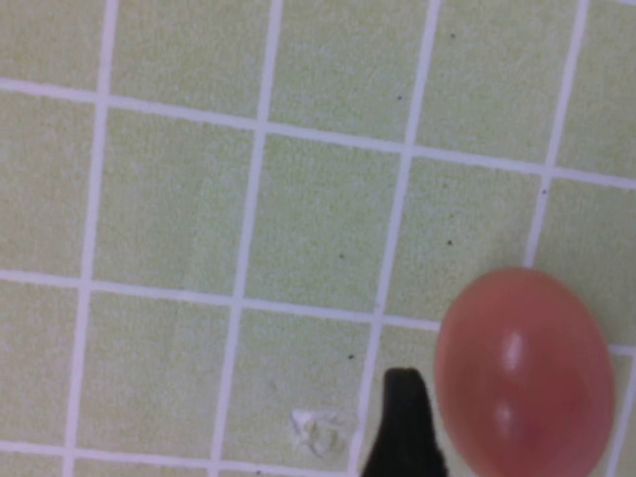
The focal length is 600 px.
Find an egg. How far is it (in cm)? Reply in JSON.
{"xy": [524, 374], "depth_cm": 14.1}
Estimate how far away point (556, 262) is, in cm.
17.6
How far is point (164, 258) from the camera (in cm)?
16.5
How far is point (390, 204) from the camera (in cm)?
16.8
